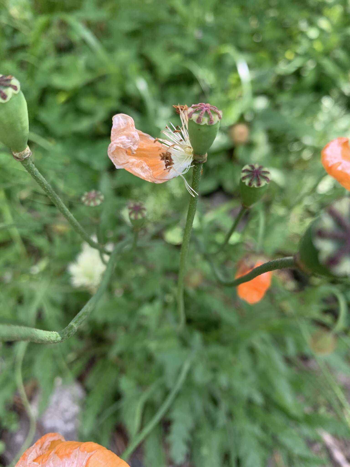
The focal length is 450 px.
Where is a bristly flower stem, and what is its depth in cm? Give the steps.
Location: (187, 242)
Edges: (178, 327), (197, 163)
Apparent size = √((197 - 178)² + (327 - 163)²) = 165 px
Physical size ≈ 5.1 cm
Distance = focal length · physical size / apparent size = 450 · 5.1 / 165 = 13.9 cm
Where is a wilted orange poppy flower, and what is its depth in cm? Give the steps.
Location: (151, 150)
Edges: (110, 141), (192, 158)
Apparent size = √((192 - 110)² + (158 - 141)²) = 84 px
Physical size ≈ 2.7 cm
Distance = focal length · physical size / apparent size = 450 · 2.7 / 84 = 14.5 cm
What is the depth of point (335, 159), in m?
0.160
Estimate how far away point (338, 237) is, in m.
0.122
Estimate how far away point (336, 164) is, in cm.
15.9
